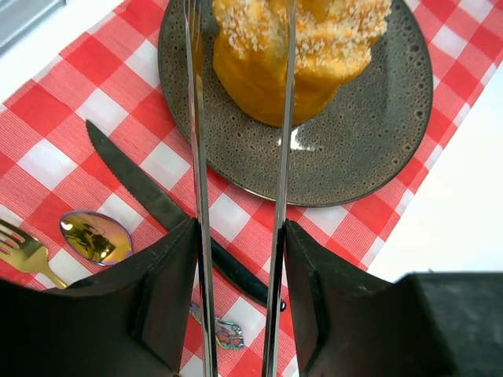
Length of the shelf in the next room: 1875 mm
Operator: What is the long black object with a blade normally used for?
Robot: It is a knife, which is normally used for cutting food.
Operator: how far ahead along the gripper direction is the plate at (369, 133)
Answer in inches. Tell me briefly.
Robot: Approx. 5.2 in.
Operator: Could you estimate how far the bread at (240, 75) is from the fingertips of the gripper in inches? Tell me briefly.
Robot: Approximately 4.4 in.
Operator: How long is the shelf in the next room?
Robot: The shelf in the next room is 1875 mm long.
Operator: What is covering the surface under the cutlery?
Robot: The cutlery is lying on a cloth spread over a white surface.
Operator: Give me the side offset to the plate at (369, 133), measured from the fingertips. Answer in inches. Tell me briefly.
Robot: Estimate: 4.4 in to the right.
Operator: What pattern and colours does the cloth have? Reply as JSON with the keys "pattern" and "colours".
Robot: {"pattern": "checked", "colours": ["red", "white"]}
